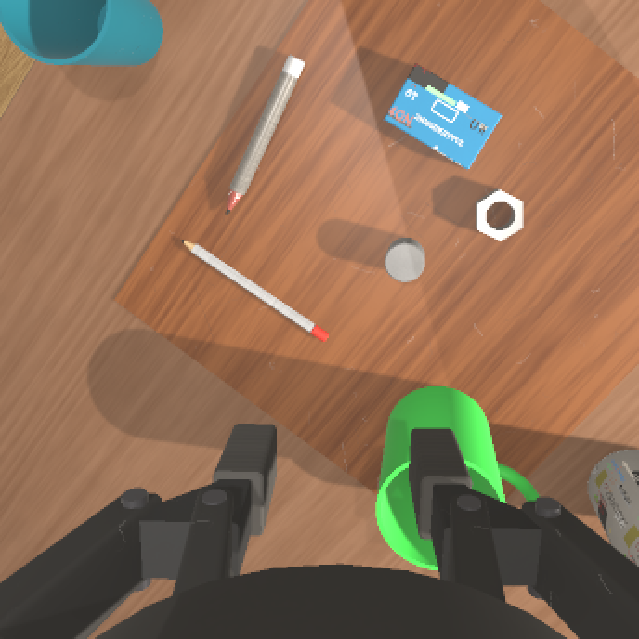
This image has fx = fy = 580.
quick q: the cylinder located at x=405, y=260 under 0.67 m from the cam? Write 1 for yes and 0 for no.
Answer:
1
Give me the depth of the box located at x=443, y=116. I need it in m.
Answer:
0.390 m.
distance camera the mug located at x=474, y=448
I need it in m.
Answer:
0.386 m.
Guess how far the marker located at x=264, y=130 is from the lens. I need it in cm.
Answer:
42.3 cm.
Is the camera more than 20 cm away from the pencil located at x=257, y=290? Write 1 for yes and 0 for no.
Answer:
1
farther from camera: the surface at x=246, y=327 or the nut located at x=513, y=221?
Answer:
The surface at x=246, y=327.
